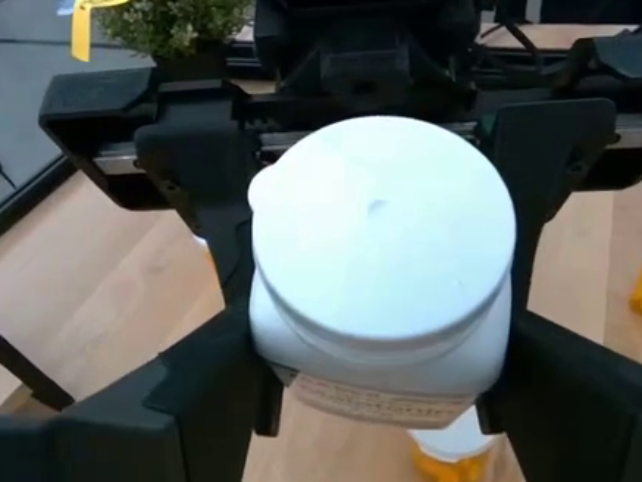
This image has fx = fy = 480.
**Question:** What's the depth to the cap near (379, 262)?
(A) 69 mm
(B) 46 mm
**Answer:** (A)

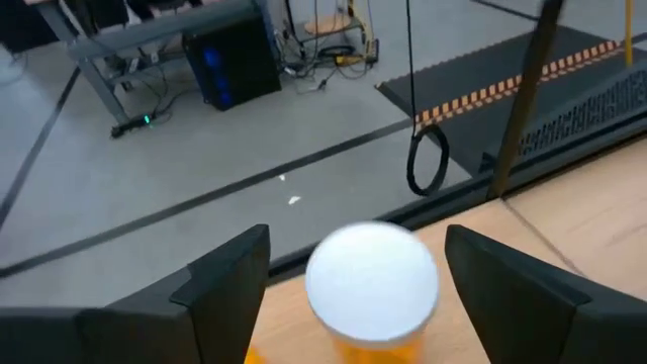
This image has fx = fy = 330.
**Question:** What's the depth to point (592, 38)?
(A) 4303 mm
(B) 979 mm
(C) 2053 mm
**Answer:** (C)

